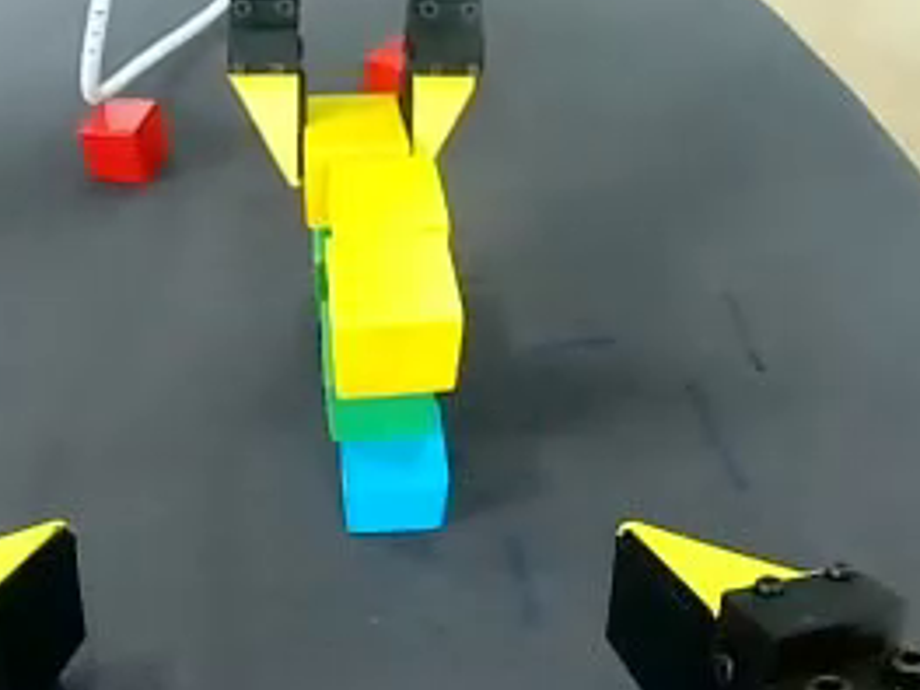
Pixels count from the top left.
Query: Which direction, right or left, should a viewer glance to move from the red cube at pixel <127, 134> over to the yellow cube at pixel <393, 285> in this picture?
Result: Right.
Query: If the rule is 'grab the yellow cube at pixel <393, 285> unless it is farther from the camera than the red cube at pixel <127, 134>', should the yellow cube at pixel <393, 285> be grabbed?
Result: Yes.
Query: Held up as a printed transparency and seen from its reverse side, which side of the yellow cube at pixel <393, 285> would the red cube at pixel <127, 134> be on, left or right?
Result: Right.
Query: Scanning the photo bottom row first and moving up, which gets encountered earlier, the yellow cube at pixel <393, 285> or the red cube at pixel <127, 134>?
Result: The yellow cube.
